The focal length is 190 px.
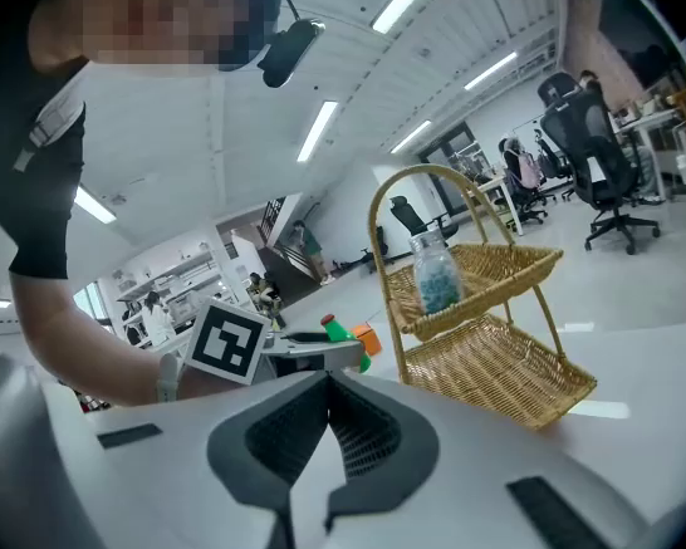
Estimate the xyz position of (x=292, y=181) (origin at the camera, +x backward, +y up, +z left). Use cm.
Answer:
(-411.7, 219.5, 117.6)

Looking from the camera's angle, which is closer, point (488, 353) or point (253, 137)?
point (488, 353)

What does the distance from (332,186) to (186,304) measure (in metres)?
4.571

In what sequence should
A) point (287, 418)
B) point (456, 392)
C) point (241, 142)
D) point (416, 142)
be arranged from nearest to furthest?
point (287, 418)
point (456, 392)
point (241, 142)
point (416, 142)

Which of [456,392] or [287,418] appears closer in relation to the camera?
[287,418]

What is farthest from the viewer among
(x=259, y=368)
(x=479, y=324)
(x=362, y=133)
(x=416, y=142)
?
(x=416, y=142)

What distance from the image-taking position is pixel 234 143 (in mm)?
2167

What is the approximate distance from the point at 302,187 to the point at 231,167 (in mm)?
1980

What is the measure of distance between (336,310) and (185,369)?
2.755 metres

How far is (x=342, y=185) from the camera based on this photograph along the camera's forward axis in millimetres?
4913

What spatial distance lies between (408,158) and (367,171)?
1855 mm

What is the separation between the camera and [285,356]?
0.558 feet

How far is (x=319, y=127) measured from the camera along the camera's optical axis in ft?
7.280

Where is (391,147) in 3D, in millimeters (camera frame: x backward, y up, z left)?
(-4351, 3282, -1276)

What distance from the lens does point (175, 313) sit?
7.234 feet

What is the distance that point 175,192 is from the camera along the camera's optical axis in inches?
88.22

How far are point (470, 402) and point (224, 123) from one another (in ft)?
10.021

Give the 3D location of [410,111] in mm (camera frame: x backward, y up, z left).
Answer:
(-3239, 3490, -1472)

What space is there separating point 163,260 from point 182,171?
6.998ft

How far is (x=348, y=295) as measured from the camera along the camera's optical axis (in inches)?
136.27

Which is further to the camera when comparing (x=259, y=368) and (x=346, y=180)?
(x=346, y=180)

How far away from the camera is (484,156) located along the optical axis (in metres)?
3.881

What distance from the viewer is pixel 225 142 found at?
80.69 inches
